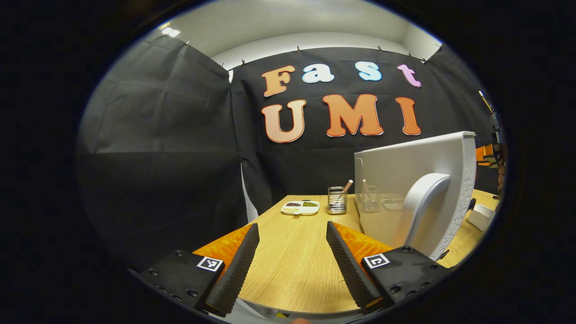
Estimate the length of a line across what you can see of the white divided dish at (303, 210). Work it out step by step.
True size ≈ 16.5 cm
Edges: (281, 208), (319, 208)
Apparent size = 319 - 281 = 38 px
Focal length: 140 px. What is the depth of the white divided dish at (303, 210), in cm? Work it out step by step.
Distance from the camera = focal length * true size / apparent size = 140 * 16.5 / 38 = 60.8 cm
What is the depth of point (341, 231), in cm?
11.1
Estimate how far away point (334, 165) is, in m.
0.89
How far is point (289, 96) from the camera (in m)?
0.92
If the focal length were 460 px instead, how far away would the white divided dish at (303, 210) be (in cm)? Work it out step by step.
Distance from the camera = focal length * true size / apparent size = 460 * 16.5 / 38 = 199.7 cm
